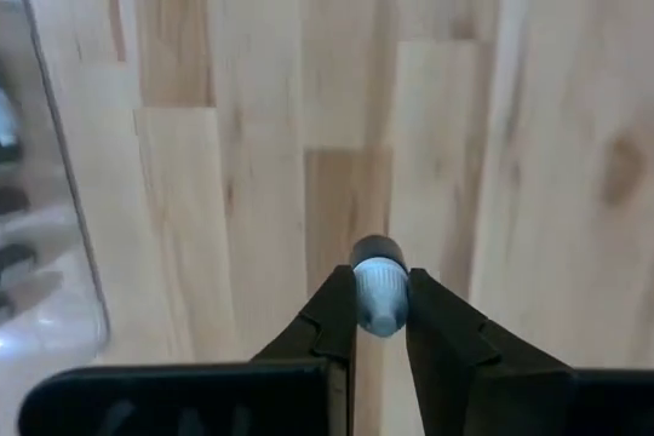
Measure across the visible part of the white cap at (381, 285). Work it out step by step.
True span ≈ 2.1 cm
Edges: (379, 257), (386, 336)
Apparent span = √((386 − 379)² + (336 − 257)²) = 79 px
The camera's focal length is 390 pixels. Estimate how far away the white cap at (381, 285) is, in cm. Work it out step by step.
Depth = focal length × true span ÷ apparent span = 390 × 2.1 ÷ 79 = 10.4 cm
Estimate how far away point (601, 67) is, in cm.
17.2
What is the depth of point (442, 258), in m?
0.205
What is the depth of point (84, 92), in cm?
19.8
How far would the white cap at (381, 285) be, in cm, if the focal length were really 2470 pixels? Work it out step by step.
Depth = focal length × true span ÷ apparent span = 2470 × 2.1 ÷ 79 = 65.7 cm
